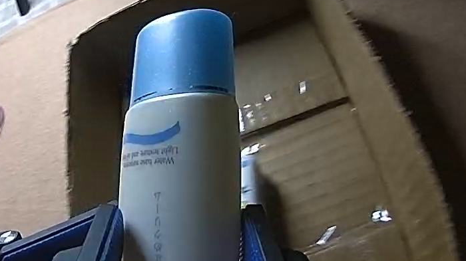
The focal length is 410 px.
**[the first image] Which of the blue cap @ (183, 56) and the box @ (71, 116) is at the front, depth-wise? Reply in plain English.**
The blue cap @ (183, 56) and the box @ (71, 116) differ in depth, and the closer of them is the blue cap.

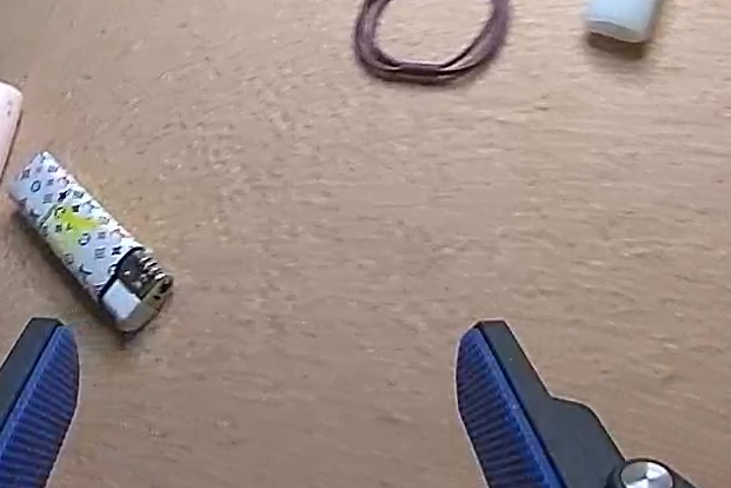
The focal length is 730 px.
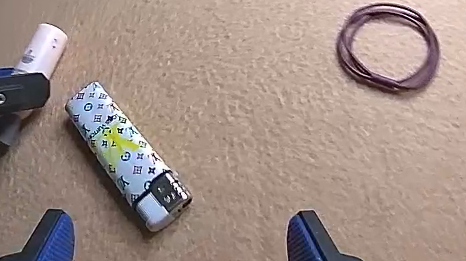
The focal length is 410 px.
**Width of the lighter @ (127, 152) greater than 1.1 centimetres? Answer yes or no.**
Yes.

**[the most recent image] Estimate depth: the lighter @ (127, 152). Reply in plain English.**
The range from the camera to the lighter @ (127, 152) is 18.1 centimetres.

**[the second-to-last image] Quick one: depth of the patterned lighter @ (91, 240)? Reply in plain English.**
The estimated depth of the patterned lighter @ (91, 240) from the camera is 23.4 centimetres.

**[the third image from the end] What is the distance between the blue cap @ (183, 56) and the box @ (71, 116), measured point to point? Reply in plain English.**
Straight-line distance, the blue cap @ (183, 56) to the box @ (71, 116): 14.7 centimetres.

